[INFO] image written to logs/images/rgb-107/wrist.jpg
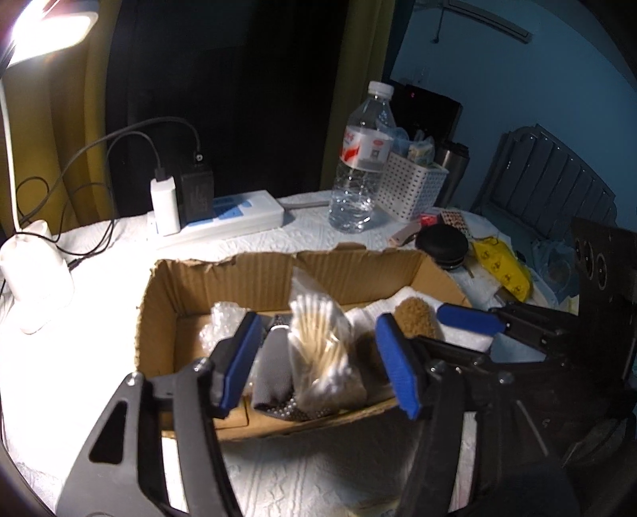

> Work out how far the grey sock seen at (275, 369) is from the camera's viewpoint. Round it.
About 0.14m.
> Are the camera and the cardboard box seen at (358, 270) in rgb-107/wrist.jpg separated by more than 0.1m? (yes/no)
Yes.
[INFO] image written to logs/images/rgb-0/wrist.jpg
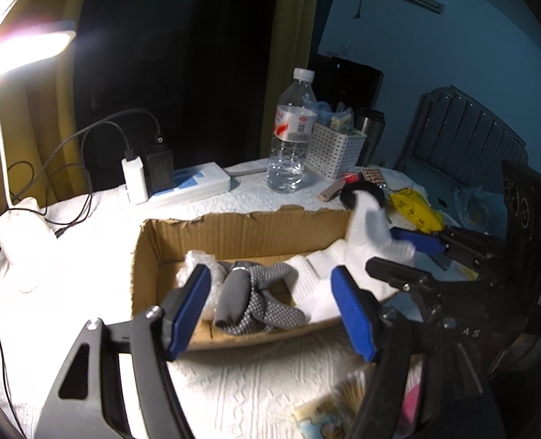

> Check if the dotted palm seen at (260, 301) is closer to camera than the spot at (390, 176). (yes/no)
Yes.
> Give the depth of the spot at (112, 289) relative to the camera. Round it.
About 0.20m.
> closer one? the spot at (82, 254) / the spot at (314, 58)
The spot at (82, 254).
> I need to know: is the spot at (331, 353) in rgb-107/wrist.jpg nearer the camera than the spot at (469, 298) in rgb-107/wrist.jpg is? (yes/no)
Yes.
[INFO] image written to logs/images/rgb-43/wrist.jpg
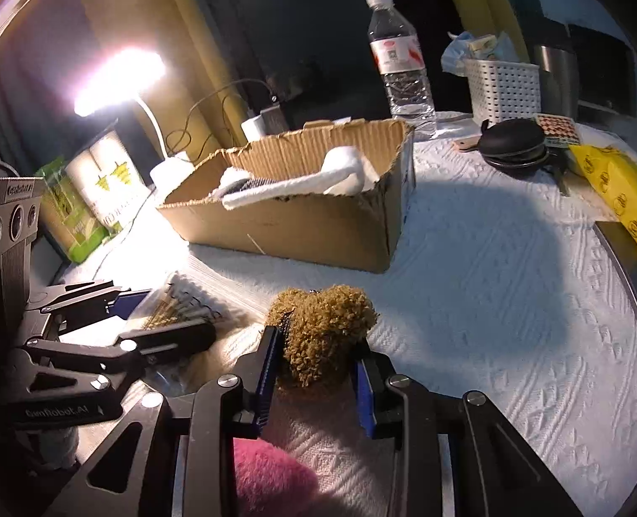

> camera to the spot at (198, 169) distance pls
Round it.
About 0.30m.
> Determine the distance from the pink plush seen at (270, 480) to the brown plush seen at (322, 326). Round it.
About 0.07m.
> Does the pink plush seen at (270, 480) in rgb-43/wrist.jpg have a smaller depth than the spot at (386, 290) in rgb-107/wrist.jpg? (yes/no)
Yes.
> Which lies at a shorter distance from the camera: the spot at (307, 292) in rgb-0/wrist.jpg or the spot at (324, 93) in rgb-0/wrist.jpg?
The spot at (307, 292) in rgb-0/wrist.jpg.
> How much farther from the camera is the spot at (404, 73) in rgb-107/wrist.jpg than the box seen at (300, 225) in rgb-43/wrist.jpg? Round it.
1.28m.
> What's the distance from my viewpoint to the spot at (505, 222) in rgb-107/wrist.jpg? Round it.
About 1.53m.
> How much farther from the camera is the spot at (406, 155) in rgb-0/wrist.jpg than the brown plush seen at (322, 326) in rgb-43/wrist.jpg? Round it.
1.63m.
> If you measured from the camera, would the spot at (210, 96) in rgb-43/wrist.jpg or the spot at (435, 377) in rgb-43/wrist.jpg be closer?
The spot at (435, 377) in rgb-43/wrist.jpg.
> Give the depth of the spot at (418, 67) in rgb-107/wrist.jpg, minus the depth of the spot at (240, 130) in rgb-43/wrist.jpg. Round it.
0.78m.
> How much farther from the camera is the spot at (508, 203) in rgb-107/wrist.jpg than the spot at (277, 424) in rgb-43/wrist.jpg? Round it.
1.41m.
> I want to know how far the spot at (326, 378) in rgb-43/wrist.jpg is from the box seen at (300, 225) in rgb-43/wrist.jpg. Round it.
About 0.10m.
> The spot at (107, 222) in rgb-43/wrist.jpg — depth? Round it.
About 0.43m.
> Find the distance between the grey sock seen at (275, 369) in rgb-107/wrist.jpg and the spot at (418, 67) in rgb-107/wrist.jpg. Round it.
About 2.19m.
